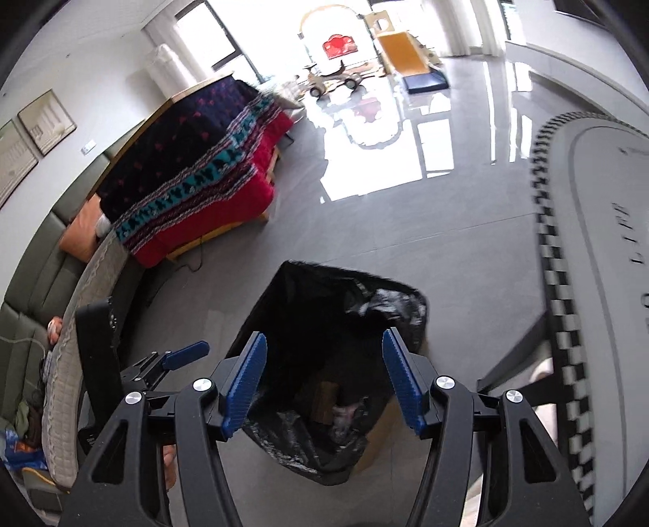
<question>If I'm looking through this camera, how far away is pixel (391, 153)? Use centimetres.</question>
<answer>approximately 103.6 cm</answer>
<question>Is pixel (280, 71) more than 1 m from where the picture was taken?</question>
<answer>yes</answer>
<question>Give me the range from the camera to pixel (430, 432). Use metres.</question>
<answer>approximately 0.060 m</answer>
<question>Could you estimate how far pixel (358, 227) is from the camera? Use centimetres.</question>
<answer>approximately 83.7 cm</answer>
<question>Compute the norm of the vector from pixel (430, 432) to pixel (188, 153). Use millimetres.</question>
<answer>approximately 980 mm</answer>
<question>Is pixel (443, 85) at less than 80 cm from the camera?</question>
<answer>no</answer>
